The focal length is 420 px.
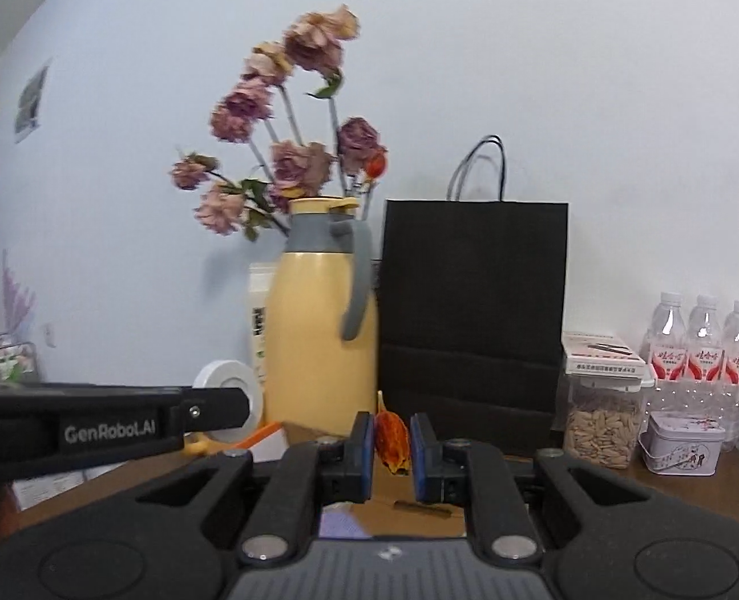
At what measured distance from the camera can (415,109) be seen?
657 mm

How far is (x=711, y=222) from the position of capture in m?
0.476

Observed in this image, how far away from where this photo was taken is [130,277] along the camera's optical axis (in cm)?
99.4

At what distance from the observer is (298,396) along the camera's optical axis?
469 mm

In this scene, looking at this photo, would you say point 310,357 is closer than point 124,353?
Yes

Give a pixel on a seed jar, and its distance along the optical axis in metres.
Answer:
(598, 428), 0.454 metres

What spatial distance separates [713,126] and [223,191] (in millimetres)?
747

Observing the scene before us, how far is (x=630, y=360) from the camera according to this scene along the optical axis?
1.375 feet

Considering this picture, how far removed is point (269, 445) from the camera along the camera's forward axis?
1.333 feet

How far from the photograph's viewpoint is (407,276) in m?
0.577

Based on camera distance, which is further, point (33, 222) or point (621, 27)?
point (33, 222)

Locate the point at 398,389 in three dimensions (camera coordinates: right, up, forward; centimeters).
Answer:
(3.9, -12.5, 58.3)

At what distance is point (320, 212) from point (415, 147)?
0.896 feet

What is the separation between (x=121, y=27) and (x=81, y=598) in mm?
1550

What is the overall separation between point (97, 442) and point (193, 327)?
34.46 inches

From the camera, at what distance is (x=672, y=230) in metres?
0.506

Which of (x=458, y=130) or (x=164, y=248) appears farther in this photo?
(x=164, y=248)

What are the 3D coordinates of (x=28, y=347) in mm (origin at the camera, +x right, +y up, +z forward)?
(-1397, -166, 1311)
